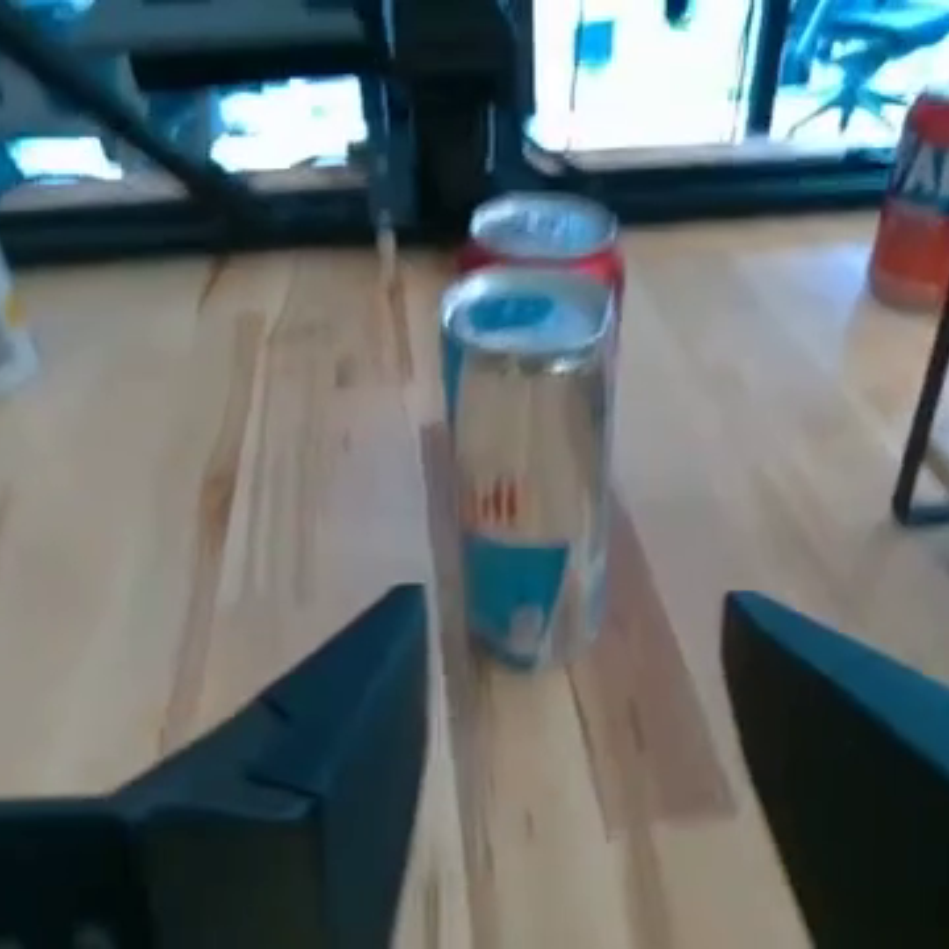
How far ahead of the fingertips is the slim can at (525, 475), measured along the gripper's pointing direction?
A. 6.9 cm
B. 14.7 cm
-> B
Determine whether the gripper is lined up with the slim can at (525, 475) to a tolerance of 2 cm.
A. No
B. Yes
-> A
